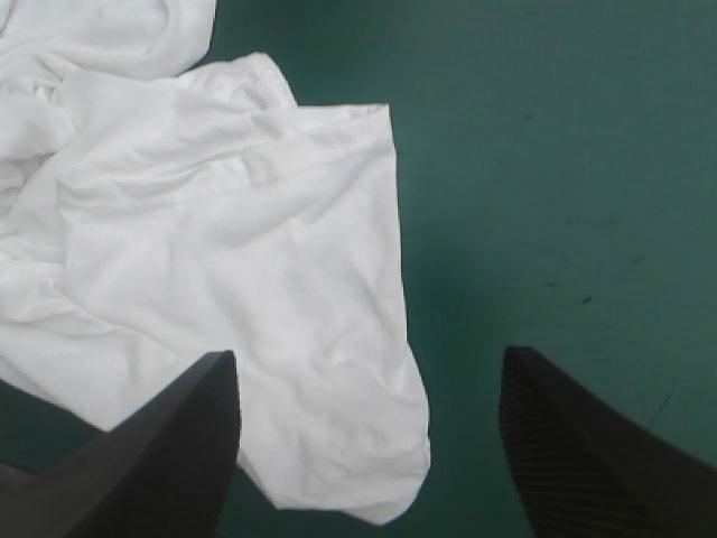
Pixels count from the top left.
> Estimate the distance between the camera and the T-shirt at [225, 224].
297 millimetres.
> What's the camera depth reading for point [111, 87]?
293 millimetres.
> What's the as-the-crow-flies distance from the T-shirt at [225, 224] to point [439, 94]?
133 millimetres.
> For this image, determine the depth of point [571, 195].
284 millimetres.
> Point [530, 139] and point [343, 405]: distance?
167 millimetres.
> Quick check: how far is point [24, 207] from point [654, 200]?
322 millimetres.
